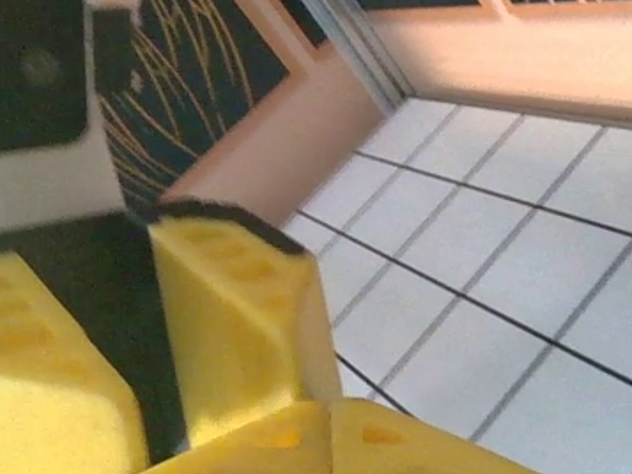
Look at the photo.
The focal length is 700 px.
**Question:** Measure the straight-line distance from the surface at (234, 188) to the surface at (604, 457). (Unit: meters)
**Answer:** approx. 0.540 metres

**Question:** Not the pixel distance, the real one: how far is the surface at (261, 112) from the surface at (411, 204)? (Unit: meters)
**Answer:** approx. 0.244 metres

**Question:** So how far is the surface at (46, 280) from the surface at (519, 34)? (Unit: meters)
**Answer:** approx. 0.567 metres

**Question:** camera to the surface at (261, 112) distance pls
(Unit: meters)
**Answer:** approx. 0.837 metres

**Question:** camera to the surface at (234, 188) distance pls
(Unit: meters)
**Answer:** approx. 0.843 metres

